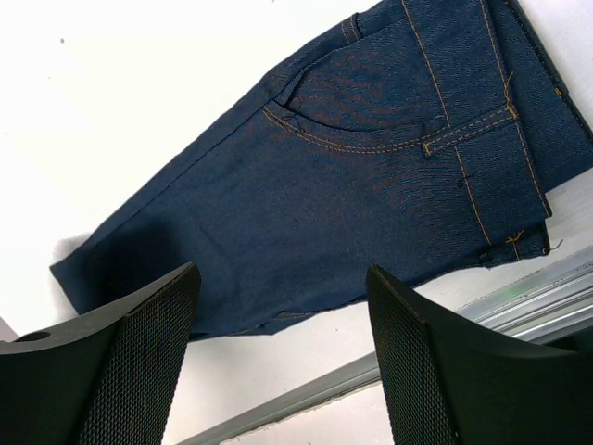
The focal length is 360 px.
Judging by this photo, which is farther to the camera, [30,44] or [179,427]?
[179,427]

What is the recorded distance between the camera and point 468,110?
23.2cm

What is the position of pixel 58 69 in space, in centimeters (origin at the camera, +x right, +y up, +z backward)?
(-27.4, 18.3, -41.2)

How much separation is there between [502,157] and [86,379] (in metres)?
0.25

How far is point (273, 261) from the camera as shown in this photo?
1.217 ft

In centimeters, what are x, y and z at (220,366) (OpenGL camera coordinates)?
(-10.9, -19.7, -51.5)

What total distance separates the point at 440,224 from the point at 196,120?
0.813ft

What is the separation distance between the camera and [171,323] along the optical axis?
0.12m

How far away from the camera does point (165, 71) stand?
13.85 inches

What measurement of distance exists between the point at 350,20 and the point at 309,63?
1.59 inches

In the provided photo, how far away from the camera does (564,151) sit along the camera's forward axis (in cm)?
21.8

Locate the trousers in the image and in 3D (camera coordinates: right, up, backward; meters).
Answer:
(352, 185), at (0.045, 0.034, -0.292)

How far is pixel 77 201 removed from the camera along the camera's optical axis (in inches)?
19.75

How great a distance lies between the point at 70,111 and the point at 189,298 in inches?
16.32

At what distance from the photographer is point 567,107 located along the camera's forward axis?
0.21 m

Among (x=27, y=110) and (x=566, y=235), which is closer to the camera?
(x=566, y=235)

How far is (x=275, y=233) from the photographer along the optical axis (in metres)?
0.35

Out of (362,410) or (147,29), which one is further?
(362,410)
